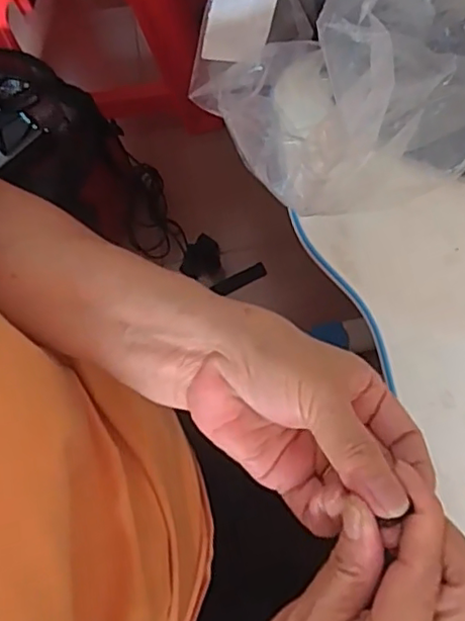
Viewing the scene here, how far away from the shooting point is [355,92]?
316 millimetres

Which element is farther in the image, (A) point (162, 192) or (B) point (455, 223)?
(A) point (162, 192)

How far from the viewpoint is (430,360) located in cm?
40.9

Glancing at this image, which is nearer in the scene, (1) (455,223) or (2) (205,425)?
(2) (205,425)

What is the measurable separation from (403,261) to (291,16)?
0.695 ft

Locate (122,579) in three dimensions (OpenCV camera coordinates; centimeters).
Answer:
(-5.8, 14.0, 37.2)

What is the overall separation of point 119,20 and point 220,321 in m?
1.128

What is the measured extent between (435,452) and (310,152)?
0.206 metres

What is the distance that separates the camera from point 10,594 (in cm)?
26.3

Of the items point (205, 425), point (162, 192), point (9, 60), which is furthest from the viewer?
point (162, 192)

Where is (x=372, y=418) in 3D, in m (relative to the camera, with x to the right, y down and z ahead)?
(0.069, 0.049, 0.304)

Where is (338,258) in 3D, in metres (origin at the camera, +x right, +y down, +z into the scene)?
(0.075, -0.039, 0.421)

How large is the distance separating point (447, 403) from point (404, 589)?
18.1 centimetres

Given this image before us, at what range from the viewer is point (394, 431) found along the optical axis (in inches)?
11.83

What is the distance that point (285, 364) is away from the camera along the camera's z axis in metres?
0.275

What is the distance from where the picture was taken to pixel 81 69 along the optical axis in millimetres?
1262

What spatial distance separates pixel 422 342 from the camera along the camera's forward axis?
413 millimetres

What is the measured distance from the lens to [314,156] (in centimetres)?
36.7

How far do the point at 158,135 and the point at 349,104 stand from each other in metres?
0.763

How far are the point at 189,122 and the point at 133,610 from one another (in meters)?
0.801

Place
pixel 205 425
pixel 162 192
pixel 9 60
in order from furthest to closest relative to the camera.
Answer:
1. pixel 162 192
2. pixel 9 60
3. pixel 205 425

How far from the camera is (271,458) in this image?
11.84 inches
